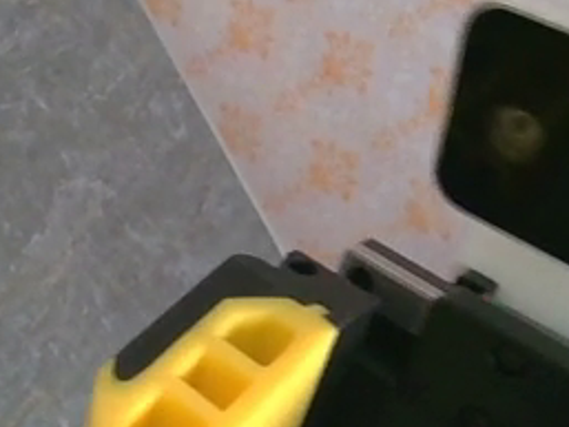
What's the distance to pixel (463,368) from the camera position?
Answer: 6.3 in
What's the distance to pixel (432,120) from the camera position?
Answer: 28.2 in
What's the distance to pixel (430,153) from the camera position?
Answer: 28.5 in
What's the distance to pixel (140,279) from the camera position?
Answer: 22.4 in
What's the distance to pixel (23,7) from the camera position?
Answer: 23.5 in
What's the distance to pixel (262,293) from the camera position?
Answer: 6.1 in
